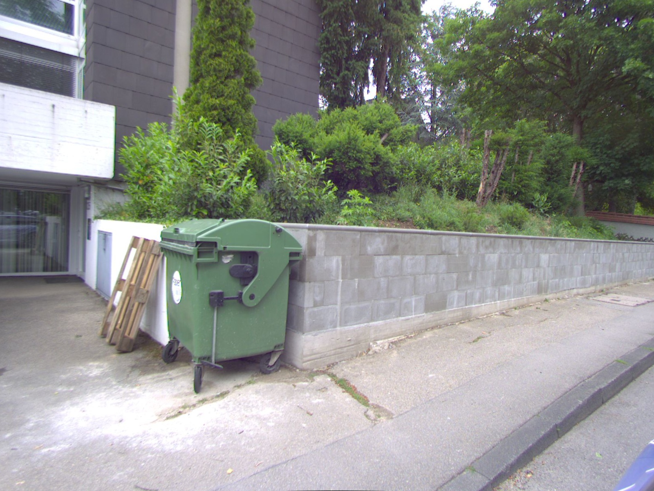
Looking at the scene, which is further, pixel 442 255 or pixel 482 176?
pixel 482 176

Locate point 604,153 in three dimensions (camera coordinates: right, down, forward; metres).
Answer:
(12.21, -3.89, 17.48)

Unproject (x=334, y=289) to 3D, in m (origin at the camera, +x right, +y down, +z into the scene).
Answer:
(0.08, 0.45, 4.29)

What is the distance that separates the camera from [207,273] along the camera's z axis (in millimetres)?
3451

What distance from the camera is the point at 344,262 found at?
437 cm

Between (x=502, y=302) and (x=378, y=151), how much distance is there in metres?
3.26

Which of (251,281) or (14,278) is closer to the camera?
(251,281)

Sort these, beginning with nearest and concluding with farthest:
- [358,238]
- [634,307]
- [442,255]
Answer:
1. [358,238]
2. [442,255]
3. [634,307]

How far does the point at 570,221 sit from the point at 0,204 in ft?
54.6

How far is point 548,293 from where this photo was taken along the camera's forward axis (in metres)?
7.73

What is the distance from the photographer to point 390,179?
33.7 ft

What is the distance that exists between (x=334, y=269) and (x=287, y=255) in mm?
705

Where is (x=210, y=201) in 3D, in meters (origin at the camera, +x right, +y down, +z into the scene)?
(-1.41, -0.52, 4.97)

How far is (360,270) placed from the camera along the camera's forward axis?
14.8 feet

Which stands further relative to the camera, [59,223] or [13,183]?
[59,223]

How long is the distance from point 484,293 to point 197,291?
14.9ft

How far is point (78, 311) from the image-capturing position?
614 cm

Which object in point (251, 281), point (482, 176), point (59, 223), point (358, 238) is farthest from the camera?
point (482, 176)

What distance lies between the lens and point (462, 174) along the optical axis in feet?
38.9

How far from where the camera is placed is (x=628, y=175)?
1688 cm

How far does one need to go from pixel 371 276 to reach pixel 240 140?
2.62 metres

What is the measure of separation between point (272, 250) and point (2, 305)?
5.37 meters

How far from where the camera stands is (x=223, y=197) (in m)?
5.42
